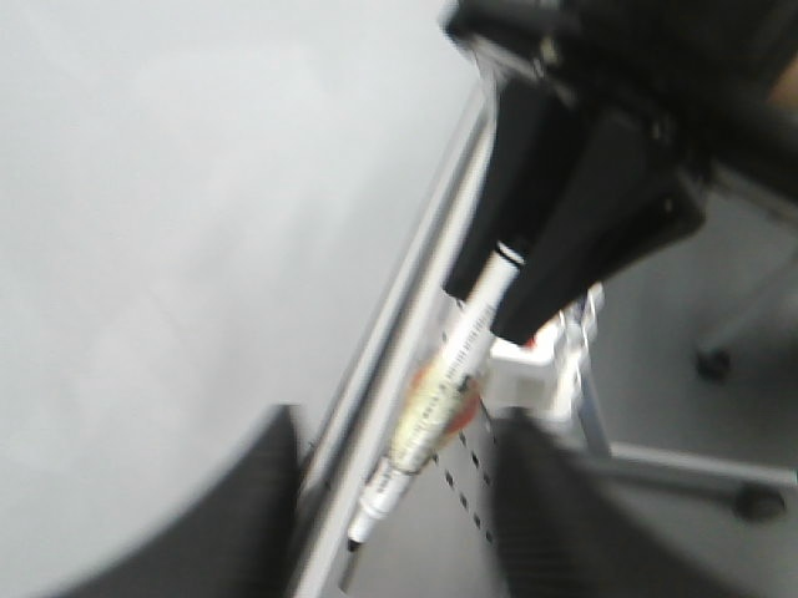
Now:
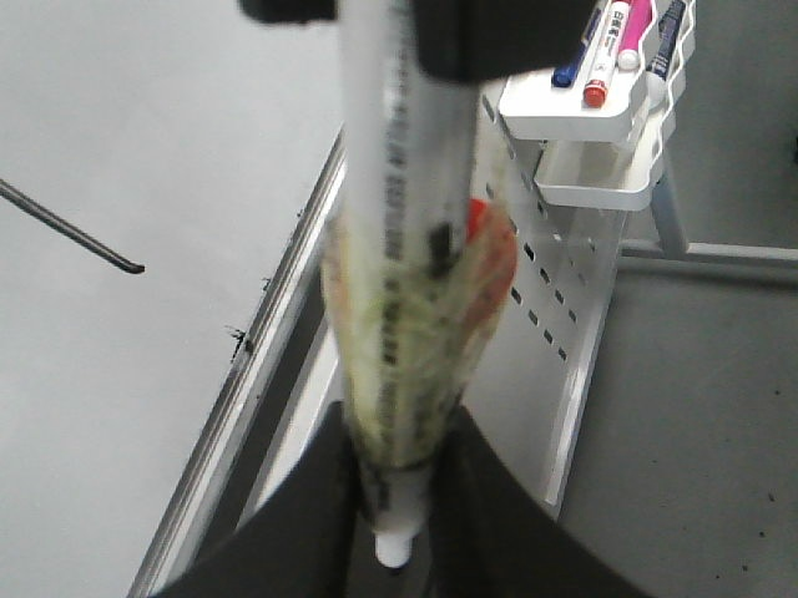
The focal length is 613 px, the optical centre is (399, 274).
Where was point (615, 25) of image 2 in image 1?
hidden
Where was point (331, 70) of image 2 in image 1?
[338, 334]
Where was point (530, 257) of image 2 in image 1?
[474, 464]
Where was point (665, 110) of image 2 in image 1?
[581, 347]
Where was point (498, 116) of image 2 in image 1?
hidden
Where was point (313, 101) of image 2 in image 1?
[324, 358]
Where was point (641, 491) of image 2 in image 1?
out of view
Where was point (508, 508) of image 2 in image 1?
on the gripper
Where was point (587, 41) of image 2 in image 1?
hidden
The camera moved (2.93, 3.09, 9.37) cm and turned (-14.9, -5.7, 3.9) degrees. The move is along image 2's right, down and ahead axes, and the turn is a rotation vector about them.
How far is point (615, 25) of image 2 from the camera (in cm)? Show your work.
In image 1: hidden, so can't triangulate
Depth by eye ~ 41.5 cm
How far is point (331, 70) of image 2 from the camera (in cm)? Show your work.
In image 1: (338, 334)
Lens distortion: small
With the camera's turn undone = (338, 334) rotated by (14.9, 5.7, -3.9) degrees = (398, 176)
Shift in y = 176 - 70 = 106 px
Pixels from centre = 176 - 274 = -98 px
Depth = (focal length * move down - pixels from centre * move ahead) / shift = (613 * 3.09 - (-98) * 9.37) / 106 = (1894.17 - (-918.26)) / 106 = 2812.43 / 106 = 26.5 cm
